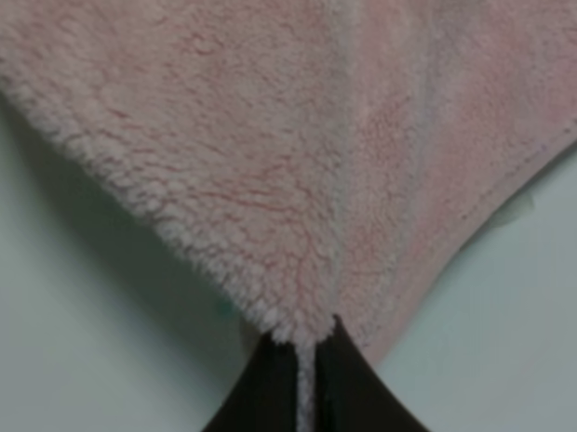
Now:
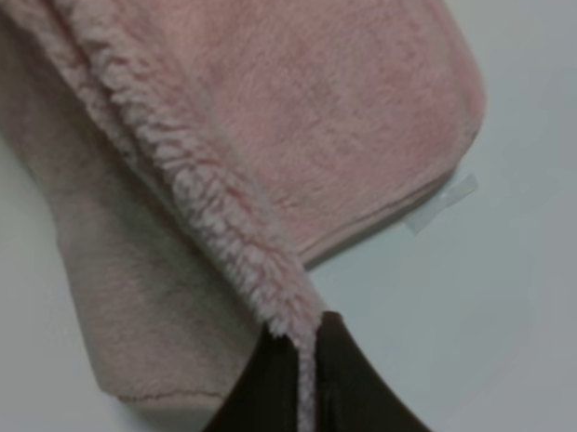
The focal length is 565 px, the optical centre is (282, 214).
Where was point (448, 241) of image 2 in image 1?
[503, 278]
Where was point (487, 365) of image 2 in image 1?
[526, 417]
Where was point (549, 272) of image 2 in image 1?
out of view
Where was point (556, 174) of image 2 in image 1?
out of view
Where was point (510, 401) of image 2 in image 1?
out of view
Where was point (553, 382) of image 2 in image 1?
out of view
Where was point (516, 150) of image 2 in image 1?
out of view
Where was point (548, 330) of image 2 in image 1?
out of view
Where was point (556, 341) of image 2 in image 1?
out of view
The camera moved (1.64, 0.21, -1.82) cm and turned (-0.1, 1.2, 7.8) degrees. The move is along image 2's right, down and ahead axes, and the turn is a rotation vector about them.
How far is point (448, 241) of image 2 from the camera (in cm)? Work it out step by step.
In image 1: (503, 278)
Lens distortion: small
With the camera's turn undone = (503, 278) rotated by (0.1, -1.2, -7.8) degrees = (496, 247)
Parallax in x = 496 − 448 = 48 px
Pixels from centre = 496 − 282 = 214 px
Depth = (focal length × move right − pixels from centre × move ahead) / parallax = (565 × 1.64 − 214 × (-1.82)) / 48 = (926.6 − (-389.48)) / 48 = 1316.08 / 48 = 27.4 cm
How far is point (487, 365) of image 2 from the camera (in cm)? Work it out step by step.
In image 1: (526, 417)
Lens distortion: small
With the camera's turn undone = (526, 417) rotated by (0.1, -1.2, -7.8) degrees = (537, 380)
Parallax in x = 537 − 487 = 50 px
Pixels from centre = 537 − 282 = 255 px
Depth = (focal length × move right − pixels from centre × move ahead) / parallax = (565 × 1.64 − 255 × (-1.82)) / 50 = (926.6 − (-464.1)) / 50 = 1390.7 / 50 = 27.8 cm
